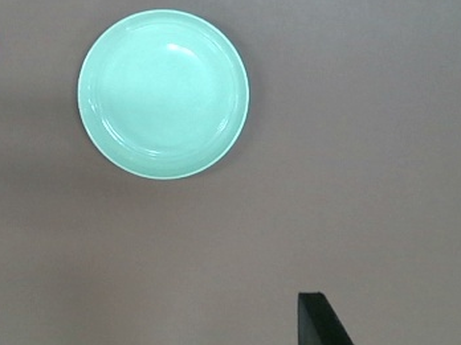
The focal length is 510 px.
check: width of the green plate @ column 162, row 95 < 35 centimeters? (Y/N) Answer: Y.
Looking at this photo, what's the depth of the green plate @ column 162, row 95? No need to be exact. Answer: 62 centimeters.
